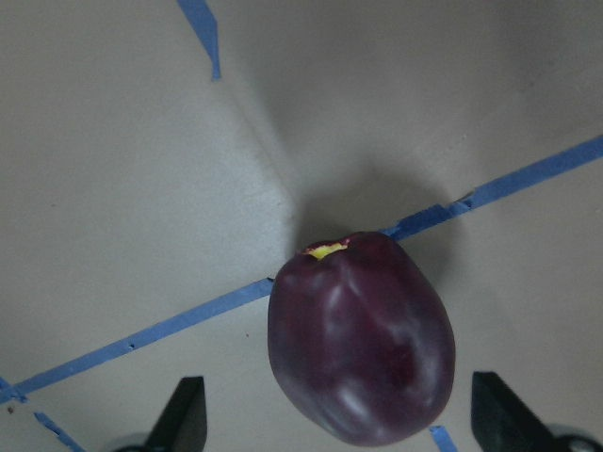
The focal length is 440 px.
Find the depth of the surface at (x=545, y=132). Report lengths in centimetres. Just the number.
18.1
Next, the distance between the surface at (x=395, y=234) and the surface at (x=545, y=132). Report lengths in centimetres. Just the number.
7.6
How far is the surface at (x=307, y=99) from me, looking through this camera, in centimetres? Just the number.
18.4
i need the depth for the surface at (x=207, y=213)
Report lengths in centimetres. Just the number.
21.3
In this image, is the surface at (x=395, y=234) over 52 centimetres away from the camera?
nope
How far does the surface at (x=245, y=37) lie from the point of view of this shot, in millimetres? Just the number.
175
